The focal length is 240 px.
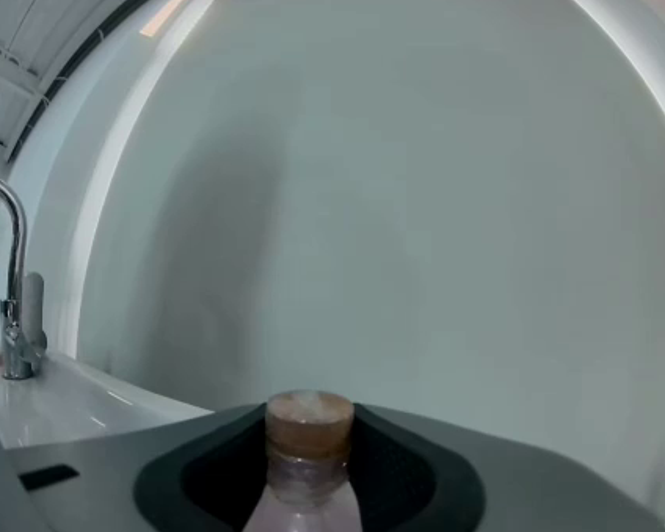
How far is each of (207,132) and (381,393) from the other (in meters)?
0.547

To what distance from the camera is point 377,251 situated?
0.290 metres

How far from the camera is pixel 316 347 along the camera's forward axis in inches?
10.82

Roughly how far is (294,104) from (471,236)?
360 millimetres

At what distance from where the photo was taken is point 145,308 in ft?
1.130

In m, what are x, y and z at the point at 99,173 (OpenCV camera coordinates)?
(-0.627, -0.271, 0.455)

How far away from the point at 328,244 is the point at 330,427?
0.244m

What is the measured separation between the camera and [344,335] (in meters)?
0.273

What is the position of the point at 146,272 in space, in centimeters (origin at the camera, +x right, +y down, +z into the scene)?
(-34.1, 0.7, 36.2)

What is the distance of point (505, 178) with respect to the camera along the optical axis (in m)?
0.283

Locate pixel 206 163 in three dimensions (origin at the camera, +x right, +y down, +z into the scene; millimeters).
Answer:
(-230, -194, 389)

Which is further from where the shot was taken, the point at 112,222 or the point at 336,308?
the point at 112,222

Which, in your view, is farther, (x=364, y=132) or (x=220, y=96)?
(x=220, y=96)

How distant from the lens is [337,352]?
0.883 feet

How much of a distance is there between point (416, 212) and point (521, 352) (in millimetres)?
211

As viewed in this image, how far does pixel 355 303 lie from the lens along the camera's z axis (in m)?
0.279

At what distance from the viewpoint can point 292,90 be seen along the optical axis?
39.3cm

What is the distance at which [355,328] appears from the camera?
0.273 m

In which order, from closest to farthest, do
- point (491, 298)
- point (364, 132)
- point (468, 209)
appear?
point (491, 298)
point (468, 209)
point (364, 132)

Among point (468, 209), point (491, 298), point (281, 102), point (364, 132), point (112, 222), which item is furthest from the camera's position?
point (112, 222)

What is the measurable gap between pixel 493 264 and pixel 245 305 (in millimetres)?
320

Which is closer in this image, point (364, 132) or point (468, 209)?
point (468, 209)

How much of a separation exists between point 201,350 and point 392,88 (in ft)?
1.699
